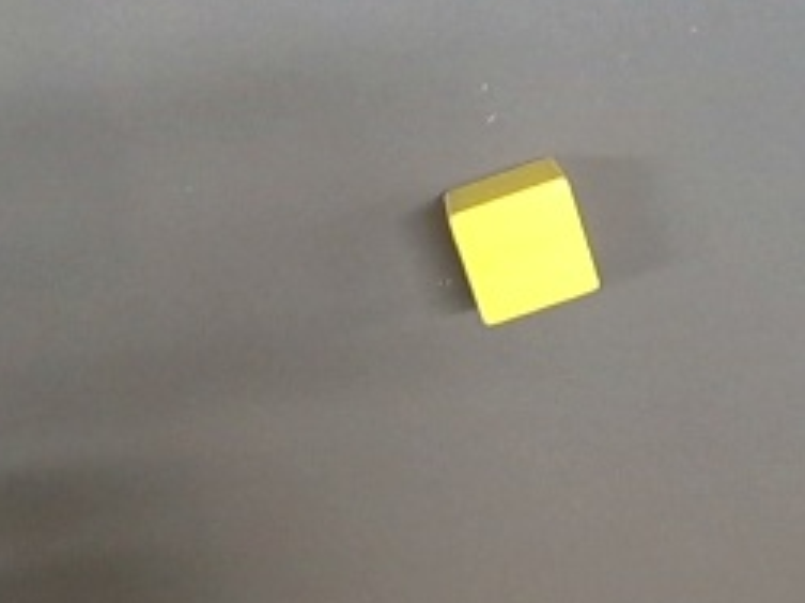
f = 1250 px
The block @ (524, 242) has a width of 5.2 cm.
The camera is separated from the block @ (524, 242) by 50.2 cm.
